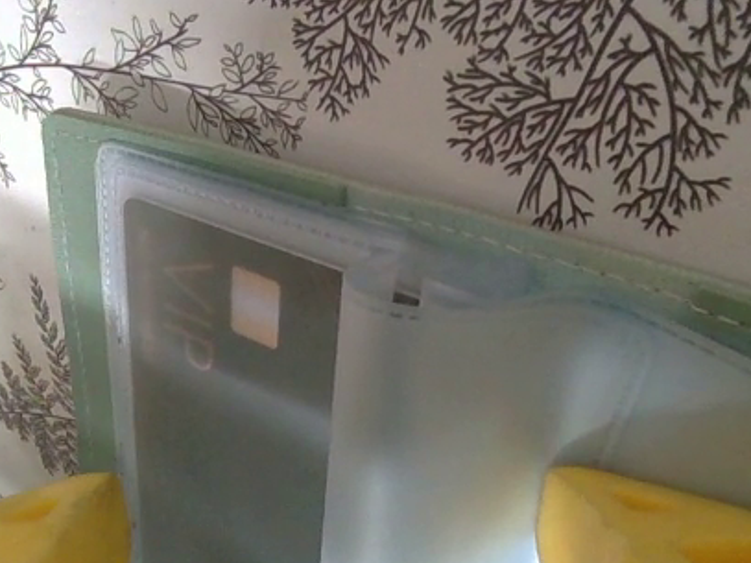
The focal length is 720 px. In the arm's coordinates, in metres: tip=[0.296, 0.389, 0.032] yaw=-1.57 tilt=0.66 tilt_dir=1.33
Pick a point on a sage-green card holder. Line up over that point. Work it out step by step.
Sage-green card holder: pixel (336, 375)
Going straight down, the gripper lands at: (372, 471)
Offset right in the picture ≈ -0.005 m
Offset up in the picture ≈ 0.013 m
Picture right, in the arm's axes = (cos(yaw), sin(yaw)) = (cos(-1.57), sin(-1.57)) = (0.001, -1.000)
Picture up, in the arm's axes = (-sin(yaw), cos(yaw)) = (1.000, 0.001)
Move = offset right × picture right + offset up × picture up = -0.005 × (0.001, -1.000) + 0.013 × (1.000, 0.001) = (0.013, 0.005) m
New position = tip + move = (0.296, 0.389) + (0.013, 0.005) = (0.309, 0.394) m
Distance to move = √(0.013² + 0.005²) = 0.014 m
Lined up to begin with (within 0.02 m)? 0.014 < 0.02, so yes
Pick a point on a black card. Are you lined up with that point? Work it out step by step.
Black card: pixel (235, 316)
Going straight down, the gripper lands at: (372, 471)
Offset right in the picture ≈ -0.022 m
Offset up in the picture ≈ 0.018 m
Picture right, in the arm's axes = (cos(yaw), sin(yaw)) = (cos(-1.57), sin(-1.57)) = (0.001, -1.000)
Picture up, in the arm's axes = (-sin(yaw), cos(yaw)) = (1.000, 0.001)
Move = offset right × picture right + offset up × picture up = -0.022 × (0.001, -1.000) + 0.018 × (1.000, 0.001) = (0.018, 0.022) m
New position = tip + move = (0.296, 0.389) + (0.018, 0.022) = (0.314, 0.411) m
Distance to move = √(0.018² + 0.022²) = 0.028 m
Lined up (within 0.02 m)? 0.028 ≥ 0.02, so no
